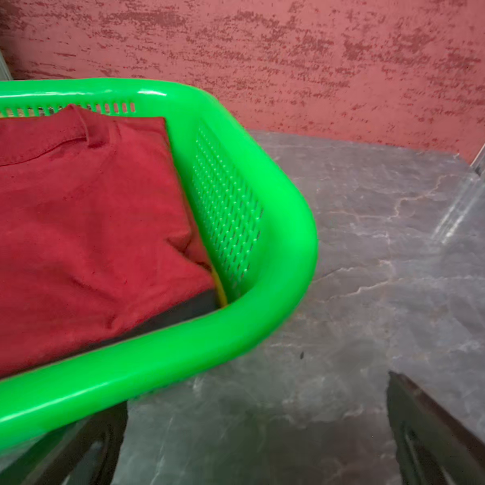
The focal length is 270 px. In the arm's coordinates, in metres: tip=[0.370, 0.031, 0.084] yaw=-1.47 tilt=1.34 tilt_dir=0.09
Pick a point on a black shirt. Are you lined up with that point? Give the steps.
Black shirt: at (178, 312)
Going straight down, the gripper lands at: (245, 460)
Error right in the image ≈ -0.035 m
Error up in the image ≈ 0.036 m
Image right, in the arm's axes = (cos(yaw), sin(yaw)) = (cos(-1.47), sin(-1.47)) = (0.101, -0.995)
Image up, in the arm's axes = (-sin(yaw), cos(yaw)) = (0.995, 0.101)
Move = error right × image right + error up × image up = -0.035 × (0.101, -0.995) + 0.036 × (0.995, 0.101) = (0.032, 0.038) m
New position = tip + move = (0.370, 0.031) + (0.032, 0.038) = (0.402, 0.069) m
Length of the move = √(0.032² + 0.038²) = 0.050 m
Lined up (within 0.02 m)? 0.050 ≥ 0.02, so no
